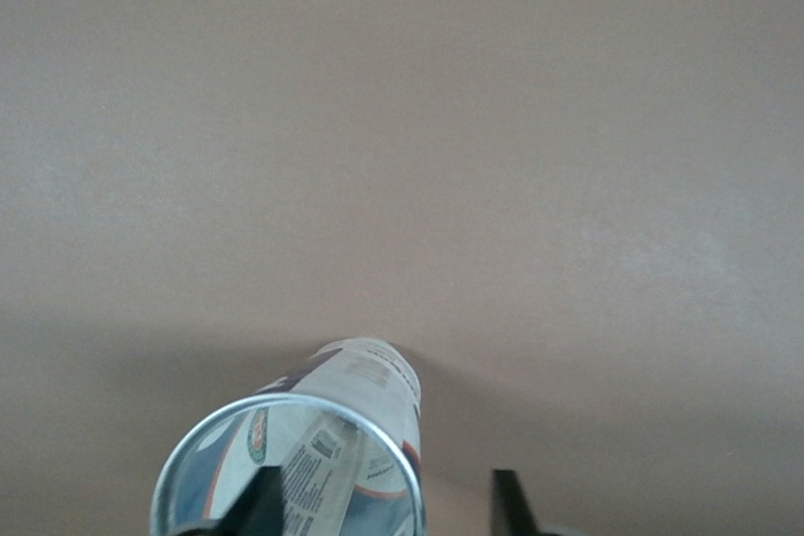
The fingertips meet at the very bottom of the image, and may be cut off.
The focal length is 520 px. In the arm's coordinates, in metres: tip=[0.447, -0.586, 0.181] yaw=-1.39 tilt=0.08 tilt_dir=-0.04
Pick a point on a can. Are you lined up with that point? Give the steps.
Can: at (366, 507)
Where the gripper would land: (400, 404)
Gap right in the picture ~ -0.011 m
Gap up in the picture ~ -0.016 m
Picture right, in the arm's axes = (cos(yaw), sin(yaw)) = (cos(-1.39), sin(-1.39)) = (0.180, -0.984)
Picture up, in the arm's axes = (-sin(yaw), cos(yaw)) = (0.984, 0.180)
Move = gap right * picture right + gap up * picture up = -0.011 * (0.180, -0.984) + (-0.016) * (0.984, 0.180) = (-0.018, 0.008) m
Goal = tip + move = (0.447, -0.586) + (-0.018, 0.008) = (0.429, -0.578) m
Distance to move = sqrt((-0.018)**2 + 0.008**2) = 0.01970 m
Lined up (within 0.02 m)? 0.01970 < 0.02, so yes
